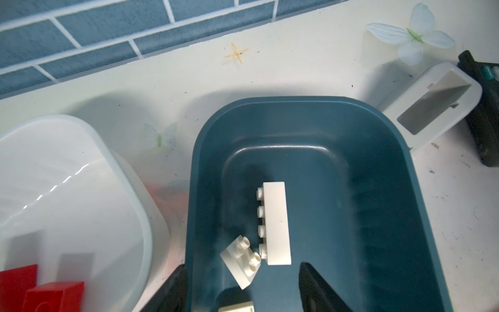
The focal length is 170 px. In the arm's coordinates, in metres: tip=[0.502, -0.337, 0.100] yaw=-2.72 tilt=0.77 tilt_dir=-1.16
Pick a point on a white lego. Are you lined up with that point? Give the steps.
White lego: at (273, 210)
Spot straight below the gripper: (240, 255)
Gap right in the image: about 0.027 m
Gap up in the image: about 0.034 m
Image right, in the arm's axes = (cos(yaw), sin(yaw)) = (cos(-2.72), sin(-2.72)) = (-0.912, -0.409)
Image up, in the arm's axes = (-sin(yaw), cos(yaw)) = (0.409, -0.912)
Move = gap right * image right + gap up * image up = 0.027 * (-0.912, -0.409) + 0.034 * (0.409, -0.912) = (-0.011, -0.042) m
Target = tip + move = (0.502, -0.337) + (-0.011, -0.042) = (0.491, -0.379) m
Length of the move = sqrt((-0.011)^2 + (-0.042)^2) = 0.043 m
Lined up (within 0.02 m)? 0.043 >= 0.02, so no
